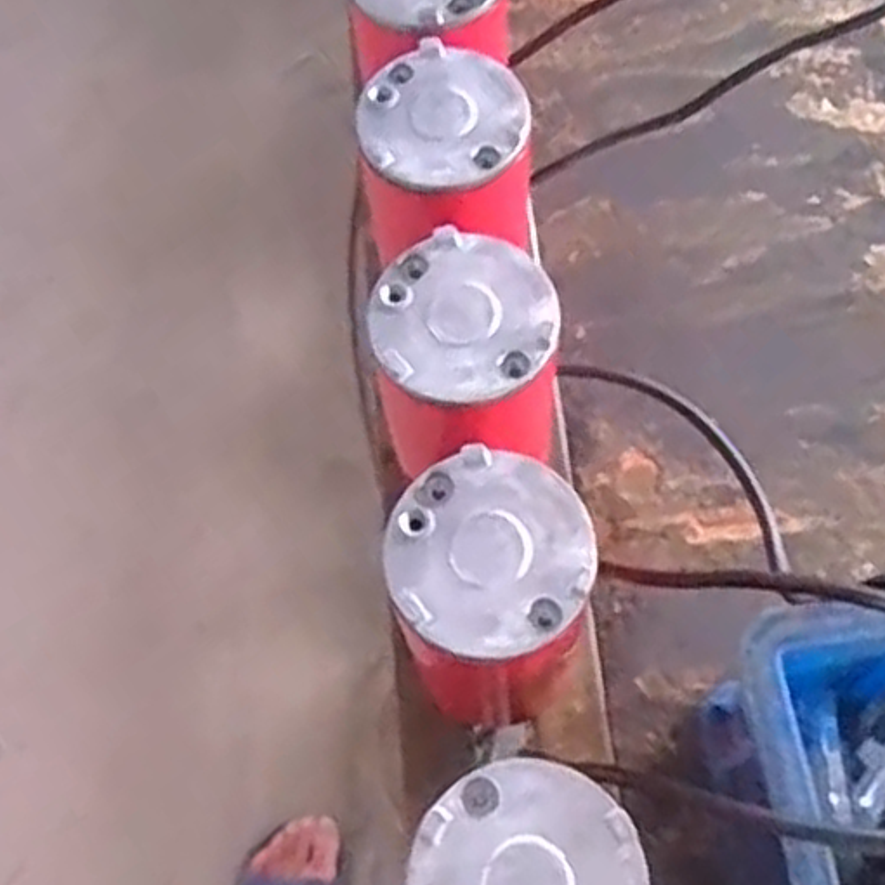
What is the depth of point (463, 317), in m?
0.46
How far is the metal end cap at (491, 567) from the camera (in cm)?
41.4
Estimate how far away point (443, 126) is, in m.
0.50
